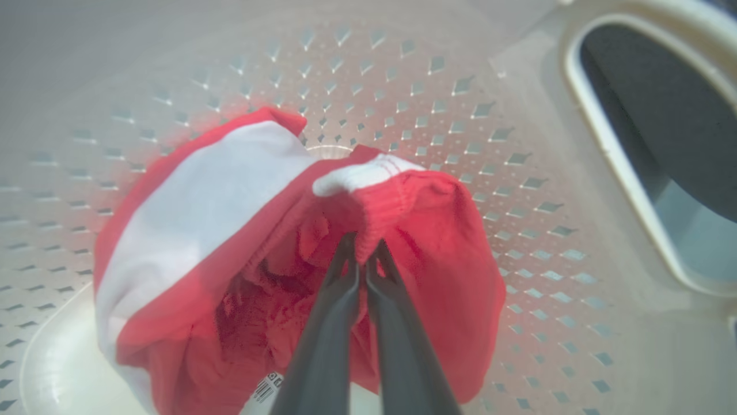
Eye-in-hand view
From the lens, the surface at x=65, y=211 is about 4.7in away.
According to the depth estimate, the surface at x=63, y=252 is 5.2in from the camera.
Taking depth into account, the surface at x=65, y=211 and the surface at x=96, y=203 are 0.5in apart.
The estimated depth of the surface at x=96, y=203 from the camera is 4.9in.
